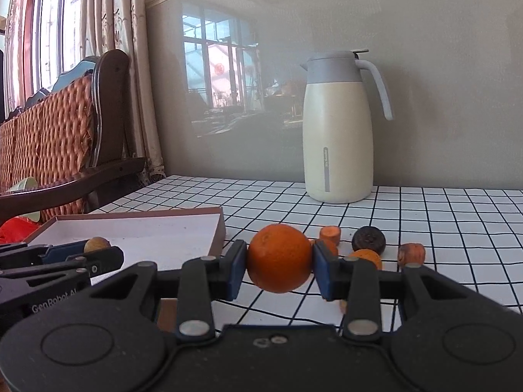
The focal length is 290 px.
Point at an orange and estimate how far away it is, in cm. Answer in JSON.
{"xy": [279, 258], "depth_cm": 12.1}
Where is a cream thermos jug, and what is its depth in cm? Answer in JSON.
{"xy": [339, 145], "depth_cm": 47.3}
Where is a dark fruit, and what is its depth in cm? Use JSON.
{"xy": [368, 237], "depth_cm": 33.2}
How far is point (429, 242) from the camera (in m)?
0.344
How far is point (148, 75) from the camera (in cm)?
74.3
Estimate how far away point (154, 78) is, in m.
0.770
